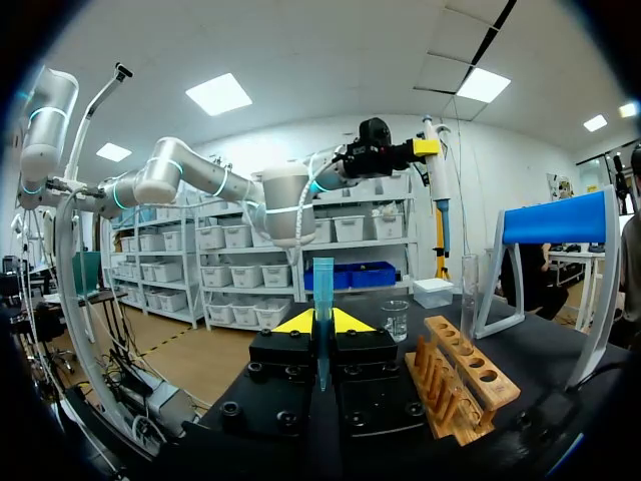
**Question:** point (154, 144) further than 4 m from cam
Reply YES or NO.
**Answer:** NO

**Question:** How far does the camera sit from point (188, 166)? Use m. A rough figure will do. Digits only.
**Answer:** 0.50

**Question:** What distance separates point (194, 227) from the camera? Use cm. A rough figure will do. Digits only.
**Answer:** 240

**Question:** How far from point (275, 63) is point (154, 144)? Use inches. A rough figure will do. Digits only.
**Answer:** 96

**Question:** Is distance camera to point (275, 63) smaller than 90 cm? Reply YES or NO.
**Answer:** NO

